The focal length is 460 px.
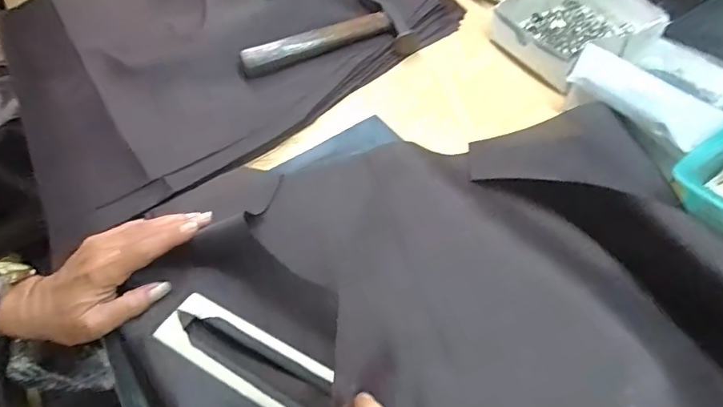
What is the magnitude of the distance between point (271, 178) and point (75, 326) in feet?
0.621

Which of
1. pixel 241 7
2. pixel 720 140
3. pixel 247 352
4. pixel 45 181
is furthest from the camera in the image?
pixel 241 7

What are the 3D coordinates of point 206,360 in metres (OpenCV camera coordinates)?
(-0.106, 0.107, 0.311)

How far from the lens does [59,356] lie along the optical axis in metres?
0.699

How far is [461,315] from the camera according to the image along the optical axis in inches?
12.27

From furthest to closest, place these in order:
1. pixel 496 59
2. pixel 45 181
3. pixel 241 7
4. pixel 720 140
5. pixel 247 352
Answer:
pixel 241 7, pixel 496 59, pixel 45 181, pixel 720 140, pixel 247 352

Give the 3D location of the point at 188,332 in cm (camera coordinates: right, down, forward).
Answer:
(-12.3, 9.1, 32.2)

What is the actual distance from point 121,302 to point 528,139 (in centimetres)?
37.9

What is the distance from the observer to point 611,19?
0.545 metres

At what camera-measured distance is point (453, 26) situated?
0.586 metres

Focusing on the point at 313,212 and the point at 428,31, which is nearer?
the point at 313,212

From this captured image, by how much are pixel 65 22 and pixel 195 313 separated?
0.499 meters

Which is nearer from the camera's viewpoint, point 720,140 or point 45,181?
point 720,140

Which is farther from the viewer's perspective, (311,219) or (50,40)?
(50,40)

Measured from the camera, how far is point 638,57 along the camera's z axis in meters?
0.466

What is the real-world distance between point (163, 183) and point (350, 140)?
0.184 m

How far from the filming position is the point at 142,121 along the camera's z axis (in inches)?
19.25

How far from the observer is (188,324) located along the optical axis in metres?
0.327

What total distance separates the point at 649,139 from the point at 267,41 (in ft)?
1.302

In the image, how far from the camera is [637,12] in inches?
20.42

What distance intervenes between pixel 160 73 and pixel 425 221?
371 mm

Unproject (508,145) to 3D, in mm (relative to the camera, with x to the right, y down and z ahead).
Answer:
(143, -57, 446)

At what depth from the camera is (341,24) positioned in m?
0.541
